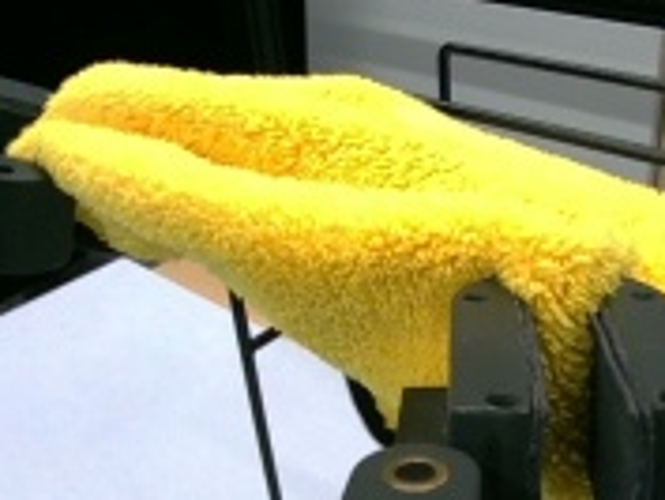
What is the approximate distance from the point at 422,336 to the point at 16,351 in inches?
22.48

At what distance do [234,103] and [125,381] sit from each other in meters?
0.451

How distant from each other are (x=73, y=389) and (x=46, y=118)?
0.438 m

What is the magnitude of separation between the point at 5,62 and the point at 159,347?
3.505 ft

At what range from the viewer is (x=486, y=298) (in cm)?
9.7

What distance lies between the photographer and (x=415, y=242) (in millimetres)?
109

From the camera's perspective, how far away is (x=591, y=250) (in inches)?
3.75

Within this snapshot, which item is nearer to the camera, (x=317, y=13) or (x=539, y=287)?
(x=539, y=287)

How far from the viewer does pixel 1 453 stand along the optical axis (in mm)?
538

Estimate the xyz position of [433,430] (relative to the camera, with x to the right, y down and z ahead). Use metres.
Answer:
(0.011, 0.019, 0.085)

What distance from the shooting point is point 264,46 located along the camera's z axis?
162.8 centimetres

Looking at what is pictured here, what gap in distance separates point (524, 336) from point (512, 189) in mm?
53

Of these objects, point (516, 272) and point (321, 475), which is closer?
point (516, 272)

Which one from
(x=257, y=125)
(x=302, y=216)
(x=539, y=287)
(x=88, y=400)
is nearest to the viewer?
(x=539, y=287)

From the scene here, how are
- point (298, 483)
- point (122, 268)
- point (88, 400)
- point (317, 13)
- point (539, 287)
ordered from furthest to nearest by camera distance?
point (317, 13)
point (122, 268)
point (88, 400)
point (298, 483)
point (539, 287)

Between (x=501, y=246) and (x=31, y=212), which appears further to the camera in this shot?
(x=31, y=212)

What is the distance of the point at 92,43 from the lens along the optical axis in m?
1.604

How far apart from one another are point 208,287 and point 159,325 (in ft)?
0.215

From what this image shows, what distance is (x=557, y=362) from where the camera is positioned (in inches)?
3.70

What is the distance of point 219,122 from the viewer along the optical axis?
0.167 m

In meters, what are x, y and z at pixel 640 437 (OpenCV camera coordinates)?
(0.028, 0.017, 0.070)

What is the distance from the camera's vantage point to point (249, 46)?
1617 mm

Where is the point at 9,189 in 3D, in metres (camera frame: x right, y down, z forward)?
(-0.059, -0.011, 0.165)
